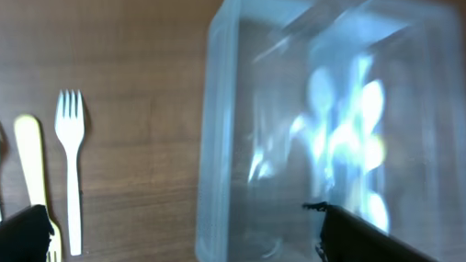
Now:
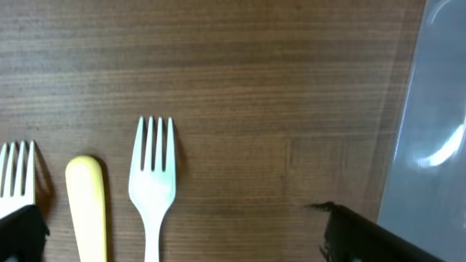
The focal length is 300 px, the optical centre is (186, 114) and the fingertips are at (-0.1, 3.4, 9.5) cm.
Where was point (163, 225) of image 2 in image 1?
[78, 156]
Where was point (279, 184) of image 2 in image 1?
[146, 127]
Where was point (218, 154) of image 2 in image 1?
[109, 112]
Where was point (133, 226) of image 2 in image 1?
[60, 159]
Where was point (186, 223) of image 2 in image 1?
[92, 154]
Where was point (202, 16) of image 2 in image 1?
[96, 36]
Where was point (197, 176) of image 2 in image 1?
[97, 125]
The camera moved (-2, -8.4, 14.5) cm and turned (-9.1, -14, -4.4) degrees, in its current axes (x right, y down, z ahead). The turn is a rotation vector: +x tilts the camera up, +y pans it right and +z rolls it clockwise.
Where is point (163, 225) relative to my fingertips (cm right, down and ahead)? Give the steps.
Match in image 1: (78, 156)
Lens distortion: small
With the camera's turn undone = (78, 156) rotated by (9.1, 14, 4.4) degrees = (155, 102)
Disparity in y = 102 − 225 = -123 px
Pixels from centre = 102 − 114 = -12 px
Depth = (focal length × move down − pixels from centre × move ahead) ÷ disparity = (300 × (-8.4) − (-12) × 14.5) ÷ (-123) = (-2520 − (-174)) ÷ (-123) = -2346 ÷ (-123) = 19.1 cm
Right of the camera = (x − centre x) × depth ÷ focal length = (163 − 186) × 19.1 ÷ 300 = -1.5 cm
Down from the camera = (y − centre y) × depth ÷ focal length = (225 − 114) × 19.1 ÷ 300 = 7.1 cm
Offset = (right, down, depth) − fingertips = (-1.5, 7.1, 19.1) − (-0.1, 3.4, 9.5) = (-1.4, 3.7, 9.6) cm
Between the fingers? no
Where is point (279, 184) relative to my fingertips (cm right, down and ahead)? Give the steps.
Match in image 1: (146, 127)
Lens distortion: small
With the camera's turn undone = (146, 127) rotated by (9.1, 14, 4.4) degrees = (221, 79)
Disparity in y = 79 − 184 = -105 px
Pixels from centre = 79 − 114 = -35 px
Depth = (focal length × move down − pixels from centre × move ahead) ÷ disparity = (300 × (-8.4) − (-35) × 14.5) ÷ (-105) = (-2520 − (-507.5)) ÷ (-105) = -2012.5 ÷ (-105) = 19.2 cm
Right of the camera = (x − centre x) × depth ÷ focal length = (279 − 186) × 19.2 ÷ 300 = 6.0 cm
Down from the camera = (y − centre y) × depth ÷ focal length = (184 − 114) × 19.2 ÷ 300 = 4.5 cm
Offset = (right, down, depth) − fingertips = (6.0, 4.5, 19.2) − (-0.1, 3.4, 9.5) = (6.1, 1.1, 9.7) cm
Between the fingers? no
